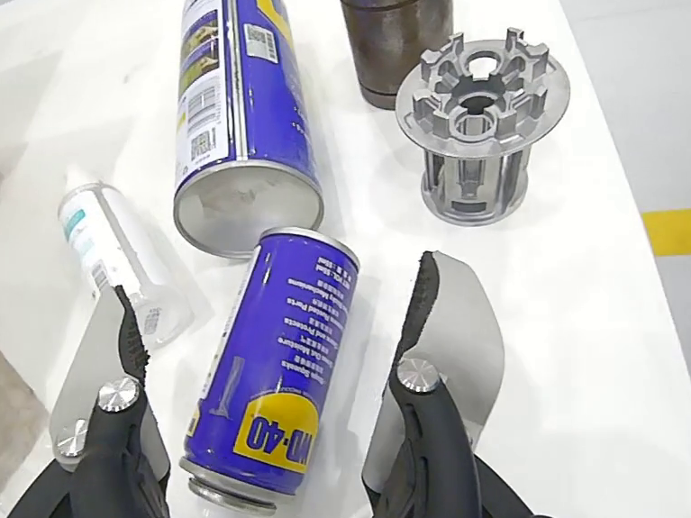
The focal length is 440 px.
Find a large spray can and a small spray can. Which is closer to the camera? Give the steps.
Large spray can: at (245, 107), depth ≈ 18.3 cm
Small spray can: at (268, 360), depth ≈ 15.1 cm
Depths: 15.1 < 18.3
Closer: small spray can
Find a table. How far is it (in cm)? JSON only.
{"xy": [560, 351], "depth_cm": 15.9}
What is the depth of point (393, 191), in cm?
21.6
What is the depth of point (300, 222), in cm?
19.9
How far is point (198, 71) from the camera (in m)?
0.203
